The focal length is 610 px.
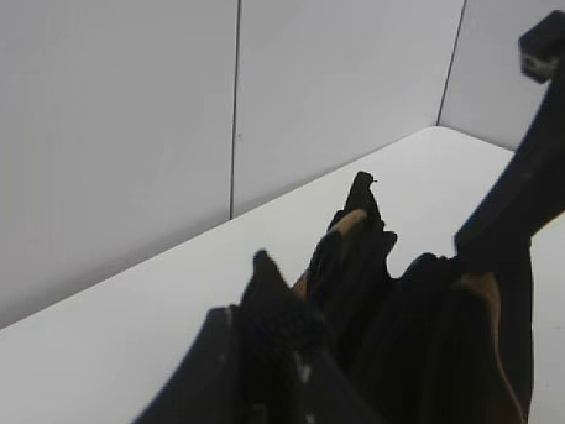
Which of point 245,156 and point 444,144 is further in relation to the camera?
point 444,144

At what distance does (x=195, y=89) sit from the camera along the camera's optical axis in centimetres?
48.7

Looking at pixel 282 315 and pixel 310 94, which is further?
pixel 310 94

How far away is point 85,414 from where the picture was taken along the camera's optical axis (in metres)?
0.376

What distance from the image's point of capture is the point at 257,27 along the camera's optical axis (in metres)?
0.511

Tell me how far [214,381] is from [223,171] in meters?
0.473

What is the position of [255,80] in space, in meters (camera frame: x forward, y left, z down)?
(0.536, 0.024, -0.117)

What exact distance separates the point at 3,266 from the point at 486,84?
0.616m

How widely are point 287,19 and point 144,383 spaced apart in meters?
0.327

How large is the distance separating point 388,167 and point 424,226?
4.99 inches

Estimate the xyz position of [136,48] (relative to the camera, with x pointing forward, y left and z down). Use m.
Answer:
(0.429, 0.105, -0.117)

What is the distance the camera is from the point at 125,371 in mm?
409

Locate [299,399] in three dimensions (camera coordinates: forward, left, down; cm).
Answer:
(8.6, -0.2, 2.6)

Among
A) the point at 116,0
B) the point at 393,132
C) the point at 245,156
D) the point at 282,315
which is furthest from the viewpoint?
the point at 393,132

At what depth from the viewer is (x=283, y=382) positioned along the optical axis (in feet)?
0.308

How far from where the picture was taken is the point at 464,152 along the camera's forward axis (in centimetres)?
76.1

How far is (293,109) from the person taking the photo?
1.947 feet

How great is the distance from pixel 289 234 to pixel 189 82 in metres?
0.175

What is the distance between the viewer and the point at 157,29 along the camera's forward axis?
0.435 m

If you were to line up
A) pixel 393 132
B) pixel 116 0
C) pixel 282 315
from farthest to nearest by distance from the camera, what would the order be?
pixel 393 132, pixel 116 0, pixel 282 315

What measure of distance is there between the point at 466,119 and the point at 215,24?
46.1 cm

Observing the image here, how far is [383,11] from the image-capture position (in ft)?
2.086

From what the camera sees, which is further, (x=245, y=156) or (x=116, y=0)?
(x=245, y=156)
